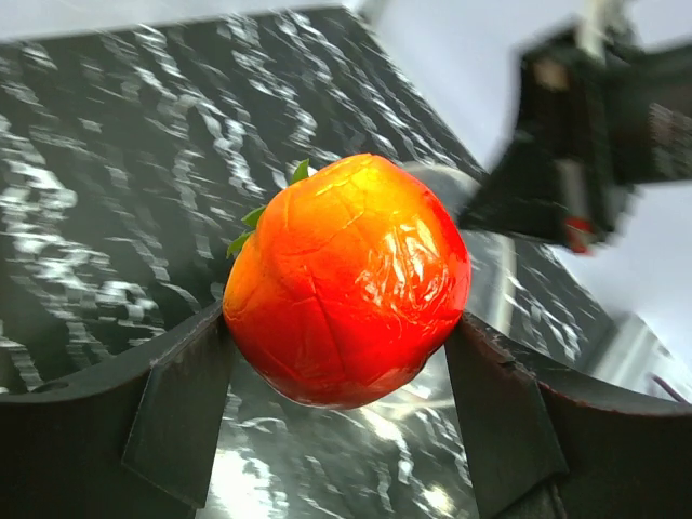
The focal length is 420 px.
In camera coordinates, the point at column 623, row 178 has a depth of 188 millimeters.
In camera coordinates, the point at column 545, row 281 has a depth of 650 millimeters.
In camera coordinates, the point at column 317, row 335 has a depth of 106 millimeters.
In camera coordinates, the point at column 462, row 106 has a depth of 764 millimeters.
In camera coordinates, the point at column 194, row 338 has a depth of 108 millimeters.
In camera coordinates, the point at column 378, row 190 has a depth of 111 millimeters.
